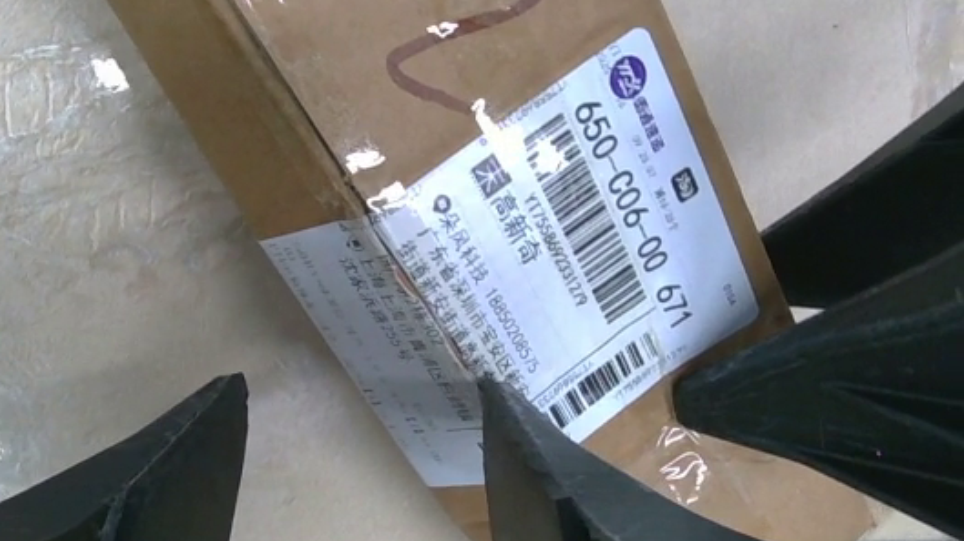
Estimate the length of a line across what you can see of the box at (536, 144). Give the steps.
Actual size ~ 9.1 cm
Endpoints: (297, 296), (682, 53)
Size in pixels = sqrt((682 - 297)**2 + (296 - 53)**2) = 455 px
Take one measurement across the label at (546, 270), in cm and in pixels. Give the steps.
Actual size ~ 8.7 cm
Endpoints: (356, 379), (709, 177)
Size in pixels = sqrt((709 - 356)**2 + (379 - 177)**2) = 407 px
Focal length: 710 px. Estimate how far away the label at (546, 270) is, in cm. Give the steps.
Depth = focal length * actual size / size in pixels = 710 * 8.7 / 407 = 15.2 cm
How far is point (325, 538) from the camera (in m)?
0.21
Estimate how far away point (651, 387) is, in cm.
15.6
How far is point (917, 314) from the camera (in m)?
0.12
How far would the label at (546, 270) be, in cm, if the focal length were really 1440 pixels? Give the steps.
Depth = focal length * actual size / size in pixels = 1440 * 8.7 / 407 = 30.8 cm
